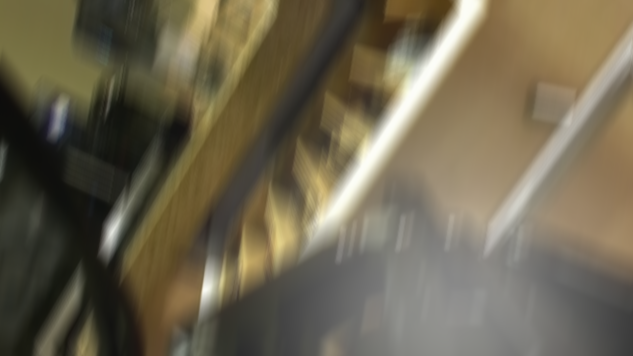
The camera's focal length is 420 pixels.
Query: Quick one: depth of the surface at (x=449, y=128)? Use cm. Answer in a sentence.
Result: It's about 16.7 cm away.
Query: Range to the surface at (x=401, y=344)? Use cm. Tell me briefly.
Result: Around 7.5 cm.
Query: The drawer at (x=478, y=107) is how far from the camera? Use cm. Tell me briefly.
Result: Depth: 16.6 cm.
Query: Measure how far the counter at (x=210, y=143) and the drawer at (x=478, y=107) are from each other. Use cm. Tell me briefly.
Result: Estimated: 33.3 cm.
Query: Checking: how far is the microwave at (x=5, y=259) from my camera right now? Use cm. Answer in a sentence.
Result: It's roughly 76.0 cm from the lens.
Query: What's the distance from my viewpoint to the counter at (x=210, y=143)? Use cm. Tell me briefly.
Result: About 44.9 cm from the camera.
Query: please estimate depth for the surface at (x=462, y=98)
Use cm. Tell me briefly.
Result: Roughly 16.4 cm.
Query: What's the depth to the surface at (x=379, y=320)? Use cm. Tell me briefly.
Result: 9.3 cm or so.
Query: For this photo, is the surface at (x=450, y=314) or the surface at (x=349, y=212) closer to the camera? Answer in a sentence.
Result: That would be the surface at (x=450, y=314).
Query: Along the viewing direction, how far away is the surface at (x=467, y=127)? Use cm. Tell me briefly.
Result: 16.8 cm or so.
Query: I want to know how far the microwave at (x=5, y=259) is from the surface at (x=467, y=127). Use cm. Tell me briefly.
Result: Roughly 86.0 cm.
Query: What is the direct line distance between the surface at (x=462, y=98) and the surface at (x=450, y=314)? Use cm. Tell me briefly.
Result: Around 9.8 cm, point to point.
